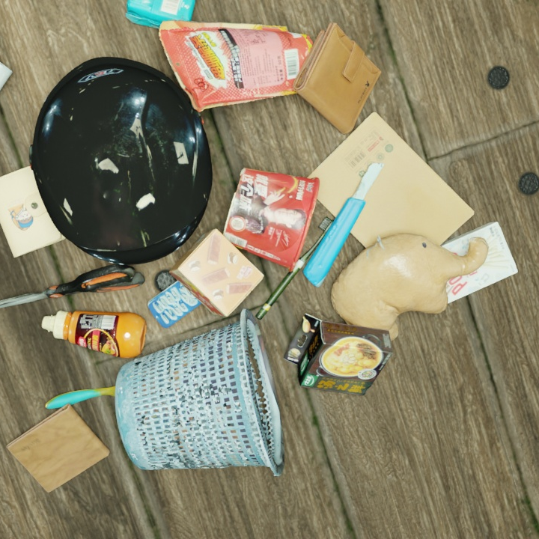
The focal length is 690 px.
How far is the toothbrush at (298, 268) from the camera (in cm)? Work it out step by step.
Edges: (331, 218), (258, 319)
Physical size across the line of sight: about 18.7 cm
Size in pixels = sqrt((331 - 258)^2 + (319 - 218)^2) = 125 px
Distance = focal length * physical size / size in pixels = 690 * 18.7 / 125 = 103.2 cm
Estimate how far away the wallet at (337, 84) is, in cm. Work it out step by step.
Edges: (332, 22), (347, 133)
Physical size across the line of sight: about 15.7 cm
Size in pixels = sqrt((347 - 332)^2 + (133 - 22)^2) = 112 px
Distance = focal length * physical size / size in pixels = 690 * 15.7 / 112 = 96.7 cm
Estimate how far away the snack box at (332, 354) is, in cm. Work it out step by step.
Edges: (289, 343), (386, 363)
Physical size across the line of sight: about 14.3 cm
Size in pixels = sqrt((386 - 289)^2 + (363 - 343)^2) = 99 px
Distance = focal length * physical size / size in pixels = 690 * 14.3 / 99 = 99.7 cm
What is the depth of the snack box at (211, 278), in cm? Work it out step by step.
Edges: (191, 250), (243, 300)
Physical size across the line of sight: about 10.1 cm
Size in pixels = sqrt((243 - 191)^2 + (300 - 250)^2) = 72 px
Distance = focal length * physical size / size in pixels = 690 * 10.1 / 72 = 96.8 cm
